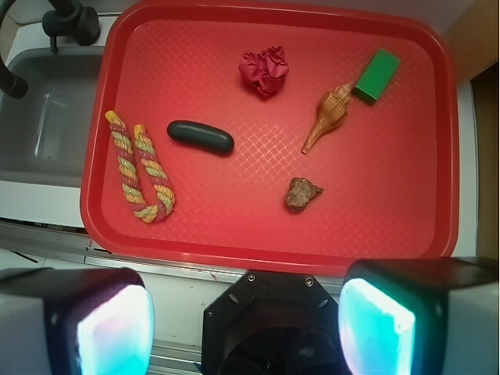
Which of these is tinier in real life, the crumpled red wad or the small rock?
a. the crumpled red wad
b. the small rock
b.
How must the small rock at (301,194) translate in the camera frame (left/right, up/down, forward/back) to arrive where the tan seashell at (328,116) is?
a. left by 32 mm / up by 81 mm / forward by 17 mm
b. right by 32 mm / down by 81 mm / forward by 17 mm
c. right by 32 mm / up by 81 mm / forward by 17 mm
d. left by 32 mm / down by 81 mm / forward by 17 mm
c.
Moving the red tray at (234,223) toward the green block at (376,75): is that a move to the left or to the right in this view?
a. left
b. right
b.
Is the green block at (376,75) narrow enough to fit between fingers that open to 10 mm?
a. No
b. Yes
a.
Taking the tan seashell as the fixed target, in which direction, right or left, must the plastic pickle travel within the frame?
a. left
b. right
b.
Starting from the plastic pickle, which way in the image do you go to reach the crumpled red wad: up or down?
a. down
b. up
b.
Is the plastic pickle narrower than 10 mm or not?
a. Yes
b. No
b.
